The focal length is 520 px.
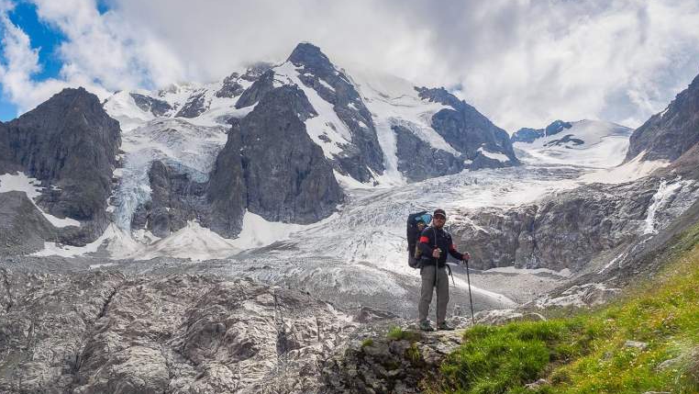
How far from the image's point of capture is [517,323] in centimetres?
1194

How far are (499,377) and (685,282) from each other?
14.8 ft

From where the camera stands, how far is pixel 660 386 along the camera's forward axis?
675cm

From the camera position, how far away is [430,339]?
38.7 ft

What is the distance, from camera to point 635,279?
236ft

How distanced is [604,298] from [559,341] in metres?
57.2

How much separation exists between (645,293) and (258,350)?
71297mm

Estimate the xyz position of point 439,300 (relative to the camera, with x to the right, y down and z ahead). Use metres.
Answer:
(2.54, 2.96, 14.74)

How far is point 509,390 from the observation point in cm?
906

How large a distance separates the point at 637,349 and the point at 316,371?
197 feet

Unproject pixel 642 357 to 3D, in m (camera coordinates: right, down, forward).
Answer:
(4.40, 2.43, 8.00)

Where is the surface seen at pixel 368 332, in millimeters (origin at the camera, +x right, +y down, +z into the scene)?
(2387, 17936, 67685)

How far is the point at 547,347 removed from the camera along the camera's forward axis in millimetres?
10579

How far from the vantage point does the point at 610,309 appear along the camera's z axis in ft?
44.5

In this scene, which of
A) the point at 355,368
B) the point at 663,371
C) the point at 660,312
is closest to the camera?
the point at 663,371

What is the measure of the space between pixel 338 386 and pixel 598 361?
591 cm

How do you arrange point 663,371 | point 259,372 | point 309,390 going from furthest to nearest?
point 259,372
point 309,390
point 663,371

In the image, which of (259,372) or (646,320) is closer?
(646,320)

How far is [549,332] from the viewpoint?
1127cm

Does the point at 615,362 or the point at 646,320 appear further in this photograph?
the point at 646,320

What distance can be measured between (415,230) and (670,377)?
8640mm

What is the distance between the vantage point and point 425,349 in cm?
1140

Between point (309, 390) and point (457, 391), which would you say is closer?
point (457, 391)
